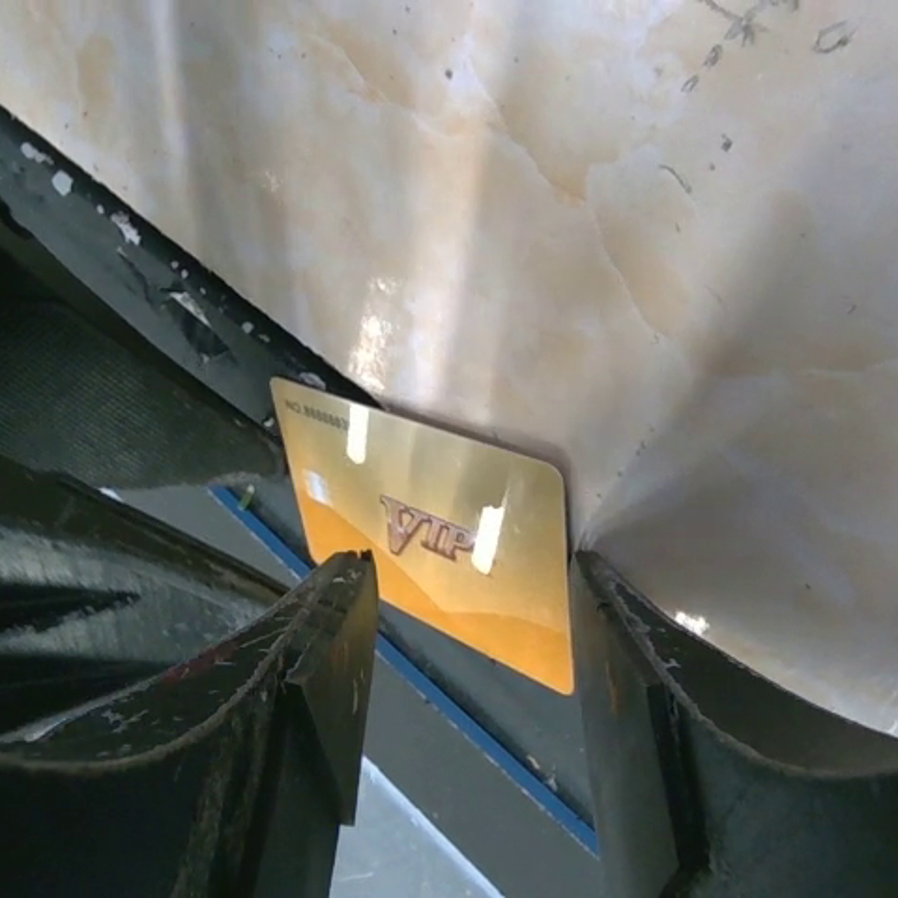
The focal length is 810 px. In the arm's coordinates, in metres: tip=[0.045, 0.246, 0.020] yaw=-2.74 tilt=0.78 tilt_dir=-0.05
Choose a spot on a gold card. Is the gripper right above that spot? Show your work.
Gold card: at (416, 494)
Where the gripper would land: (511, 536)
Gap right in the image ≈ -0.025 m
Gap up in the image ≈ -0.001 m
Image right, in the arm's axes = (cos(yaw), sin(yaw)) = (cos(-2.74), sin(-2.74)) = (-0.920, -0.391)
Image up, in the arm's axes = (-sin(yaw), cos(yaw)) = (0.391, -0.920)
Move = gap right × image right + gap up × image up = -0.025 × (-0.920, -0.391) + (-0.001) × (0.391, -0.920) = (0.023, 0.011) m
Target = tip + move = (0.045, 0.246) + (0.023, 0.011) = (0.068, 0.257) m
Distance to move = √(0.023² + 0.011²) = 0.025 m
Lined up (within 0.02 m)? 0.025 ≥ 0.02, so no
